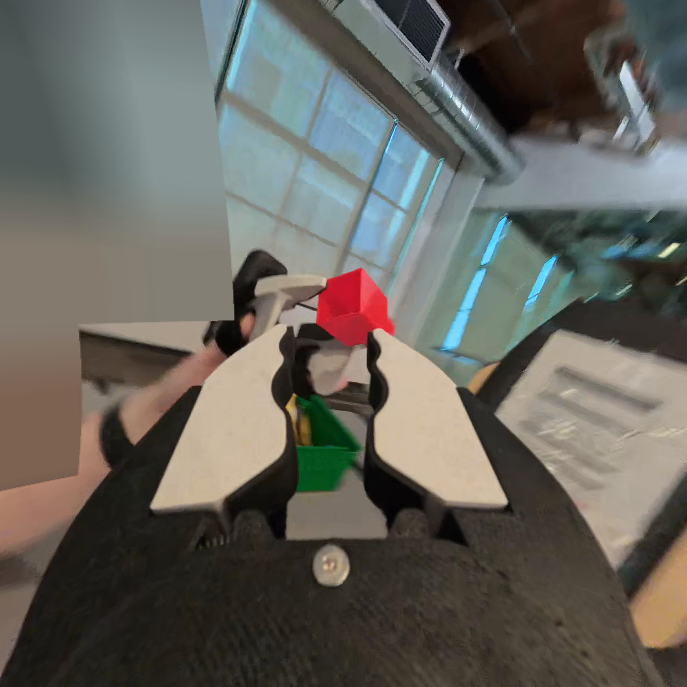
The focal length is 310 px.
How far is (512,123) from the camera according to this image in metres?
3.309

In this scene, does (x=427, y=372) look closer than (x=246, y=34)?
Yes

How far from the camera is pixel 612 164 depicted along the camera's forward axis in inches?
99.93

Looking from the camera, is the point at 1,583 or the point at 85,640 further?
the point at 1,583

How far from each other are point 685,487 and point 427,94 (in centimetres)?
295.9

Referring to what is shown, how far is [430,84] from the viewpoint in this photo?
236.9cm

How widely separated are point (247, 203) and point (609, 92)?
8.722 ft

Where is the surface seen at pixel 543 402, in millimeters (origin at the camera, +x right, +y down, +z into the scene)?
(306, 92, 492)

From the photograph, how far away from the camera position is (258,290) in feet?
0.687

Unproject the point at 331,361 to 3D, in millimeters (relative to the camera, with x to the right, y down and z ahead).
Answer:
(-10, 15, 254)

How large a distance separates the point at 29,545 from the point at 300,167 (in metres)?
3.120

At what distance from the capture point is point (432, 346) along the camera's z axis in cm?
455.1

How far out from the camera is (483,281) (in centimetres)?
464.0

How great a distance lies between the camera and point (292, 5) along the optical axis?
7.688ft

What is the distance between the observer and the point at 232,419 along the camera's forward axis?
8.1 cm

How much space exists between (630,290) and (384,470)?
267.04 inches

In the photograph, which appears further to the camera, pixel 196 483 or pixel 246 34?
pixel 246 34
